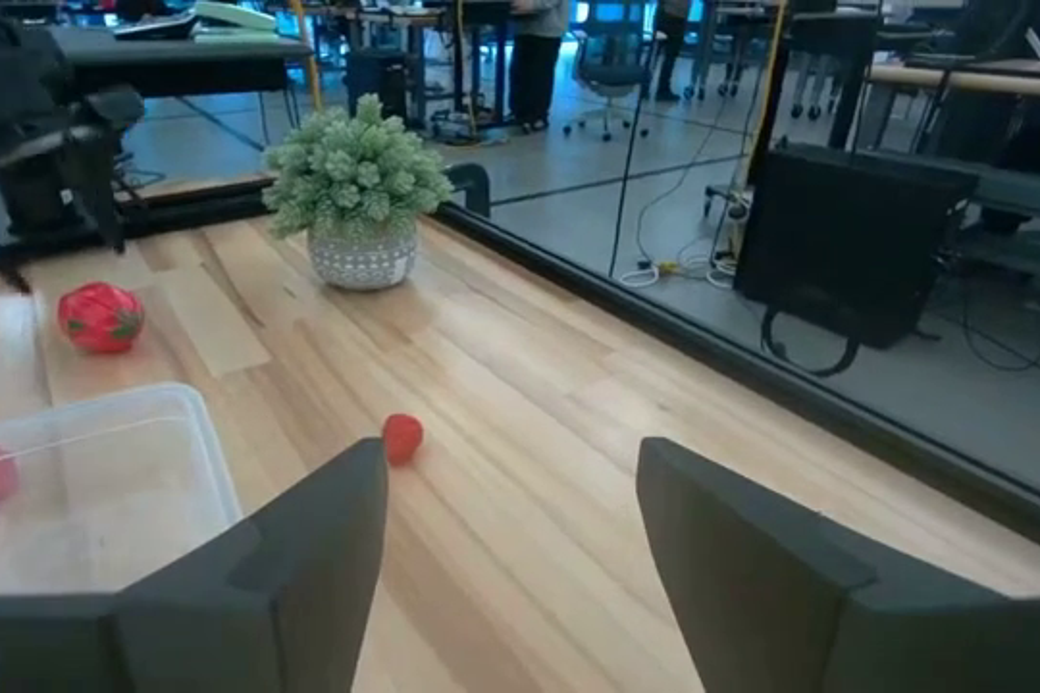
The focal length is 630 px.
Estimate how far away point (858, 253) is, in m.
1.96
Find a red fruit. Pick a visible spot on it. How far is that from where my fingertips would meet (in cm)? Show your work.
Where the fingertips would meet: pixel (524, 457), depth ≈ 10.9 cm
Red fruit: pixel (97, 308), depth ≈ 42.3 cm
Ahead = object depth - fingertip depth = 42.3 - 10.9 = 31.4 cm
Right of the fingertips ≈ -26.0 cm
Down from the fingertips ≈ -4.7 cm
Distance = sqrt(ahead^2 + right^2 + down^2) = sqrt(31.4^2 + (-26.0)^2 + (-4.7)^2) = 41.0 cm
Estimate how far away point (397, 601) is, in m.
0.27
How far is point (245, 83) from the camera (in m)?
0.94
